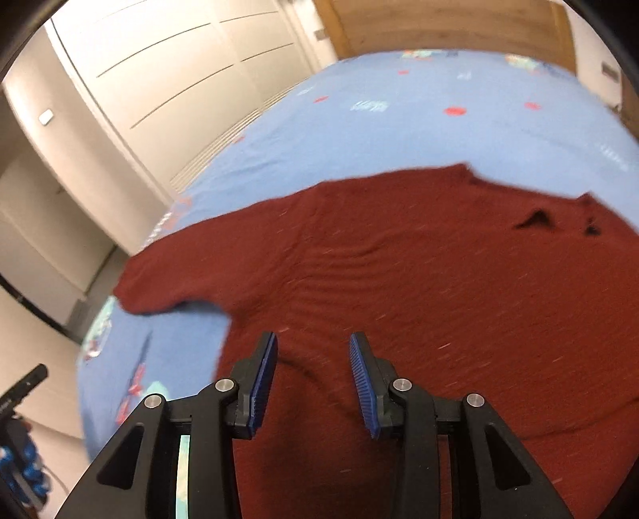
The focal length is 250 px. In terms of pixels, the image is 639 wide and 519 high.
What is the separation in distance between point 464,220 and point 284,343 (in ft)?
0.59

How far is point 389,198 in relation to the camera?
0.753 feet

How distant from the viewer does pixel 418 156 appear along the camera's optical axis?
27.8cm

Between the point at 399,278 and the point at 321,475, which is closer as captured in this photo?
the point at 321,475

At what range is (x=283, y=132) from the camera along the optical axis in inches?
19.00

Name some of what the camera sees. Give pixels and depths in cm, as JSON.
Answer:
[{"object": "sweater", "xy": [439, 280], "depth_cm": 15.9}]

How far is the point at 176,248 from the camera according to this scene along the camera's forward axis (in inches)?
13.41

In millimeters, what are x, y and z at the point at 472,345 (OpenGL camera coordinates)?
(97, -45, -127)

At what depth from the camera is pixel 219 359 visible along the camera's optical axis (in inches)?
7.73

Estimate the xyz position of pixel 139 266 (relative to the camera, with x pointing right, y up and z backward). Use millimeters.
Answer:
(-326, 11, -378)

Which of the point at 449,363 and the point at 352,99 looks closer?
the point at 449,363

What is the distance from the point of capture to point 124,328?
292mm

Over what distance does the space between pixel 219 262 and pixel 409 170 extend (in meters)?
0.24

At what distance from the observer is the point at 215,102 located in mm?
927

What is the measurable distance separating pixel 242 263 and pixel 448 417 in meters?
0.23

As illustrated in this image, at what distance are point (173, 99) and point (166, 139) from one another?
7.65 inches

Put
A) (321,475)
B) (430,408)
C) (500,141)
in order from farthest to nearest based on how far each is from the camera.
(500,141)
(321,475)
(430,408)

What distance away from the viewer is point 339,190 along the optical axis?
0.26 meters
